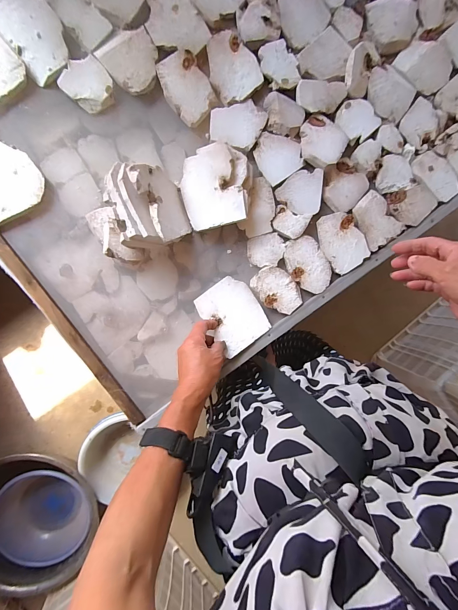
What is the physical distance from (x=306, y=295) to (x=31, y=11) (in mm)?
588

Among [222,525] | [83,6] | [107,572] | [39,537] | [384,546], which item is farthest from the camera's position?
[39,537]

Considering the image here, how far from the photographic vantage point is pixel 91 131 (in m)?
0.509

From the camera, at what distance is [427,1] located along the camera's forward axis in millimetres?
494

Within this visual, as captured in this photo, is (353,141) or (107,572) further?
(353,141)

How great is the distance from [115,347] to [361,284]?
1.061 m

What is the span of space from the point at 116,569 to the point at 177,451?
0.110 m

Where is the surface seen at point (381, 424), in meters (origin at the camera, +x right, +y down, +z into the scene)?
(0.155, 0.121, 0.304)

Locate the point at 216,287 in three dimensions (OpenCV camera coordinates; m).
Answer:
(-0.022, -0.028, 0.499)

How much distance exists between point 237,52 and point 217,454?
22.63 inches

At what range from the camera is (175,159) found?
0.525 m

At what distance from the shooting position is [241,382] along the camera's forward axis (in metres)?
0.551

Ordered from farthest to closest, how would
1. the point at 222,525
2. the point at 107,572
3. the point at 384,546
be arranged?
the point at 222,525, the point at 107,572, the point at 384,546

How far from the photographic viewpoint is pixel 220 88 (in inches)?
18.64

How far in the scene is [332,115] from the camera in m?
0.494

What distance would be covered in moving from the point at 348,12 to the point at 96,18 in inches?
15.55

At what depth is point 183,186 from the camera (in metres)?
0.491

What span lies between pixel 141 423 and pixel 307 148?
1.717 ft

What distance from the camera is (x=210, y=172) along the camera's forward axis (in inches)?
18.35

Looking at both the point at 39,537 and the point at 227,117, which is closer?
the point at 227,117

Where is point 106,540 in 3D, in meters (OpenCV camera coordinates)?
(-0.108, 0.208, 0.265)

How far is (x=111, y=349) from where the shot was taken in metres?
0.530

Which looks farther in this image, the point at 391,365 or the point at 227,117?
the point at 391,365
